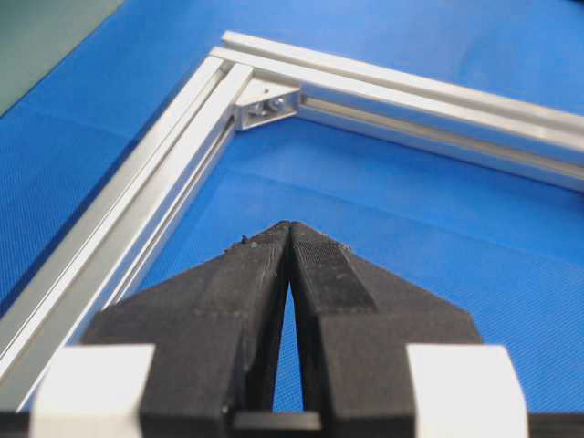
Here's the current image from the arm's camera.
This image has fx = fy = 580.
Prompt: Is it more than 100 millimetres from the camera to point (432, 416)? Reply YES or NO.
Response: NO

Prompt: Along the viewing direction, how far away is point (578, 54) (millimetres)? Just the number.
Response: 404

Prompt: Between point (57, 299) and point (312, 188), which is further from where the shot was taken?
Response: point (312, 188)

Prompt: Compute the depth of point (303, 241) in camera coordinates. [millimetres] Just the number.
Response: 132

